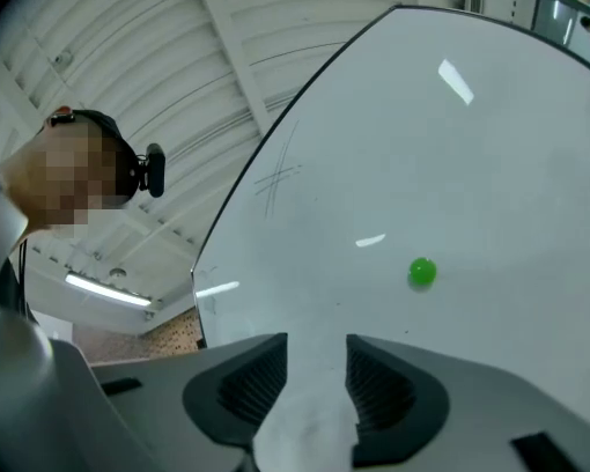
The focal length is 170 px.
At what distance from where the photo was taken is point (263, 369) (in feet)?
0.257

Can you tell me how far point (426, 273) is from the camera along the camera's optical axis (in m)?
0.161

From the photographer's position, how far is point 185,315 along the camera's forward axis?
2785 mm

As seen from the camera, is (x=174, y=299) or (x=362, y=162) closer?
(x=362, y=162)

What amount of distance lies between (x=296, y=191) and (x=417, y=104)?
9.87 inches

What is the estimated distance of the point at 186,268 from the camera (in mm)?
2685

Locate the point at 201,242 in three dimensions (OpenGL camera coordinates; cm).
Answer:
(-135.5, -8.2, -243.5)

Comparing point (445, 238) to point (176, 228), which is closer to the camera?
point (445, 238)

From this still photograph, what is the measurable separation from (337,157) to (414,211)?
0.157 metres

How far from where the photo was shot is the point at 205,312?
0.600 metres

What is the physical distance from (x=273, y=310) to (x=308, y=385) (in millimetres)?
153

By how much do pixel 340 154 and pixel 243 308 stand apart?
1.300ft

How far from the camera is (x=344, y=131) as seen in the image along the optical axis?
0.276 meters

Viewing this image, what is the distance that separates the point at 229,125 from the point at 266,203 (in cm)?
147.0

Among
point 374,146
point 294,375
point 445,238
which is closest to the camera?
point 445,238

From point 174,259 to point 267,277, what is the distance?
8.895 ft

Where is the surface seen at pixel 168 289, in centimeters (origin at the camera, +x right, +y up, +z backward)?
(-238.2, -96.3, -286.4)

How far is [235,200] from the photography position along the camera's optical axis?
20.29 inches

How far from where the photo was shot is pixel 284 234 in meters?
0.339

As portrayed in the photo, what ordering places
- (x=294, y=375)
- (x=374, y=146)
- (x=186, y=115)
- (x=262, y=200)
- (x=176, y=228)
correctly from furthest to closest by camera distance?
(x=176, y=228)
(x=186, y=115)
(x=262, y=200)
(x=294, y=375)
(x=374, y=146)

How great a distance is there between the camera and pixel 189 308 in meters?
2.803

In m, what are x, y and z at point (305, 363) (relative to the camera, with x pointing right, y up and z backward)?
(0.014, -0.217, -0.255)
